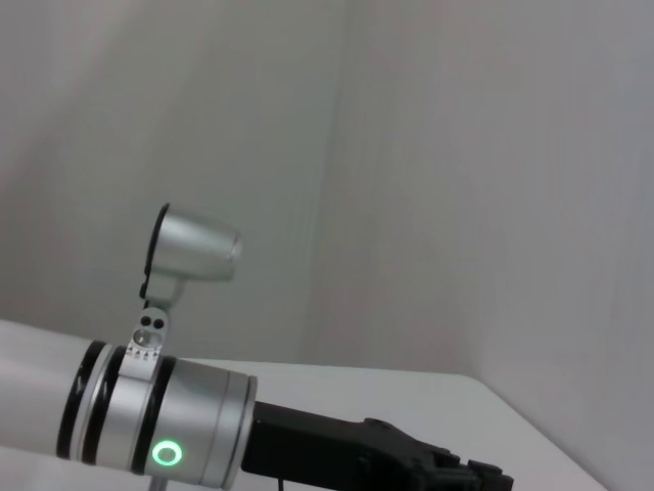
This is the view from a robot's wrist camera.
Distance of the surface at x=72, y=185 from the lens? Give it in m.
roughly 1.114 m
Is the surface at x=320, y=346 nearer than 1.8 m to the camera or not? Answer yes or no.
yes
